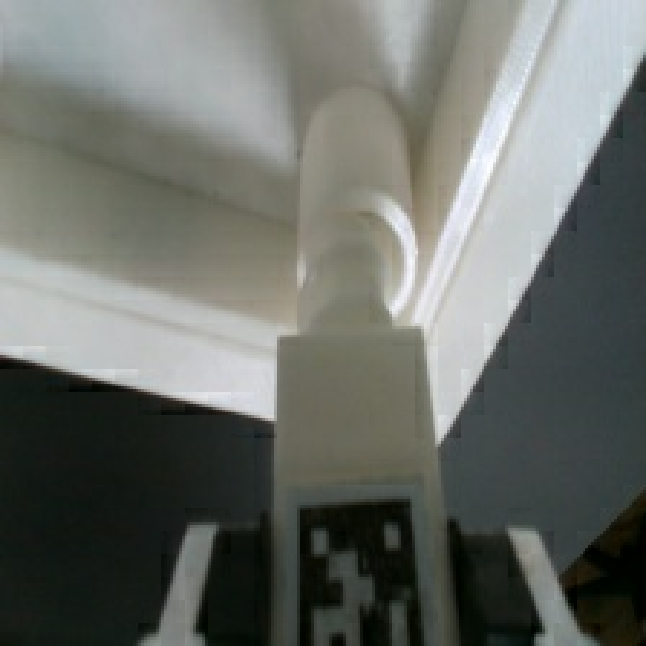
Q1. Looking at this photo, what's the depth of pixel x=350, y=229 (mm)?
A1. 104 millimeters.

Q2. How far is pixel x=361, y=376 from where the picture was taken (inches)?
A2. 3.1 inches.

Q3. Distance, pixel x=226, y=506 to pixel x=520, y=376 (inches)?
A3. 5.8 inches.

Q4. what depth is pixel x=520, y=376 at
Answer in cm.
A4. 19.4 centimeters.

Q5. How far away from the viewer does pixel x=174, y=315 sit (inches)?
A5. 5.2 inches.

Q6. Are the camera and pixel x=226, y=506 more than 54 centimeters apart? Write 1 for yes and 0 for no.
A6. 0

